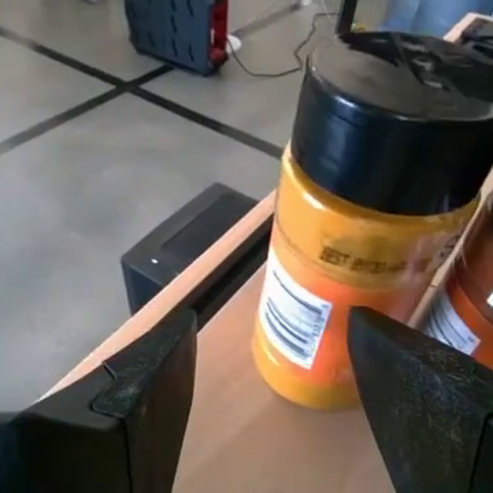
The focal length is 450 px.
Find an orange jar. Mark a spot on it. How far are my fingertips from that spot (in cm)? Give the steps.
Where the fingertips would meet: at (268, 327), depth: about 11.0 cm
Orange jar: at (408, 104), depth: about 8.3 cm
Ahead = object depth - fingertip depth = 8.3 - 11.0 = -2.7 cm
Right of the fingertips: about 2.4 cm
Down from the fingertips: about -4.6 cm
Total distance = sqrt(ahead^2 + right^2 + down^2) = sqrt((-2.7)^2 + 2.4^2 + (-4.6)^2) = 5.8 cm
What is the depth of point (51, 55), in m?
2.322
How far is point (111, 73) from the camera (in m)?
2.198
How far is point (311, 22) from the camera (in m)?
2.793
